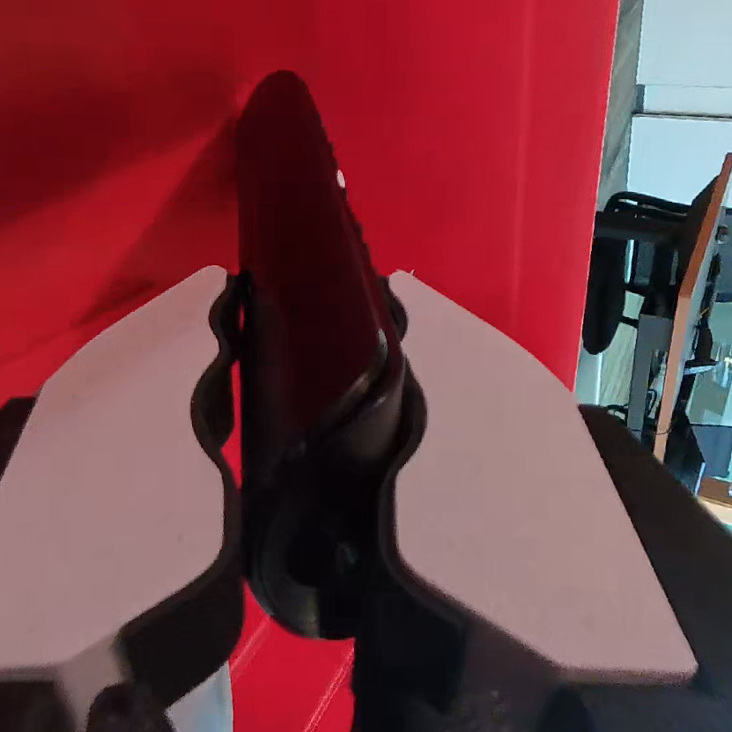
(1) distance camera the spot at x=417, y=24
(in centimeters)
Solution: 23.3
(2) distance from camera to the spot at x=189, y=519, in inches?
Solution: 3.0
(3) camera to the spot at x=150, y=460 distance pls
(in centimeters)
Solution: 8.3
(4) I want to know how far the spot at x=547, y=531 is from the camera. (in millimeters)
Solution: 80
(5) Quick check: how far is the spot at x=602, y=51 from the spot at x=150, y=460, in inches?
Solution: 7.8
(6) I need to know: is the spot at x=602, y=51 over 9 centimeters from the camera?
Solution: Yep.
